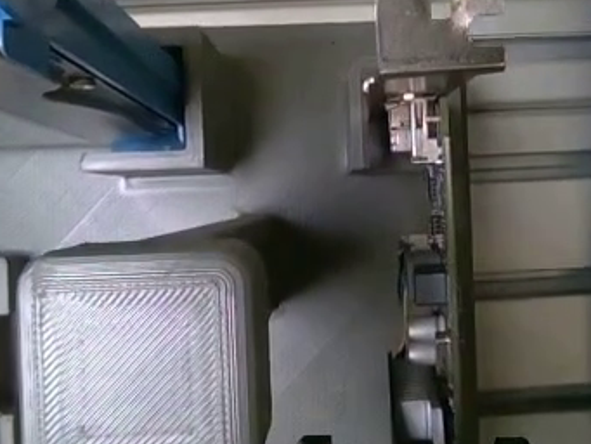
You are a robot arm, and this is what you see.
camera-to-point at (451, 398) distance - 5.8 inches
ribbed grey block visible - yep
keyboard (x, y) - not visible
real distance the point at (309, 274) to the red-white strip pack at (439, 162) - no red-white strip pack in view
